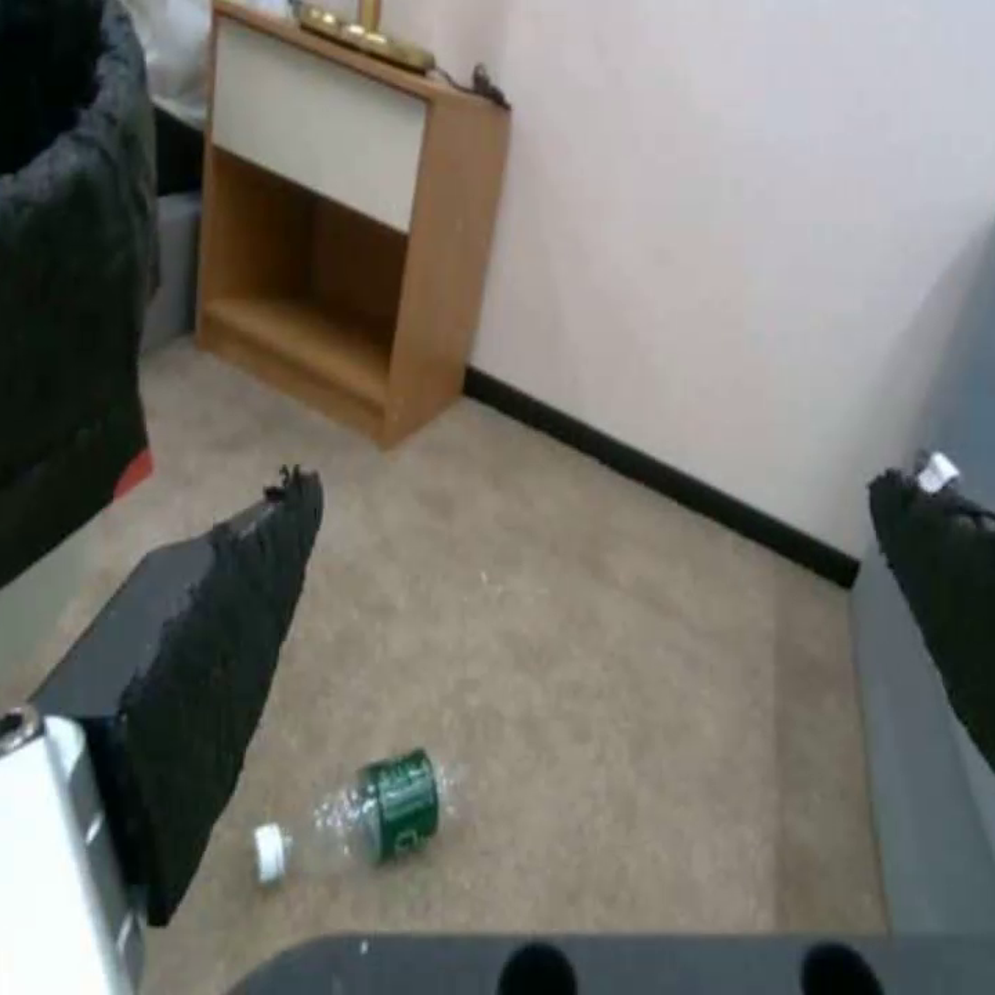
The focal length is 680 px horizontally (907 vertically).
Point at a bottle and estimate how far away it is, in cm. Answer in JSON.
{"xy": [390, 813], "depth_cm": 55.9}
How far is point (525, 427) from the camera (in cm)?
136.4
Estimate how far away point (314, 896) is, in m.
0.54
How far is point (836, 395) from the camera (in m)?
1.19
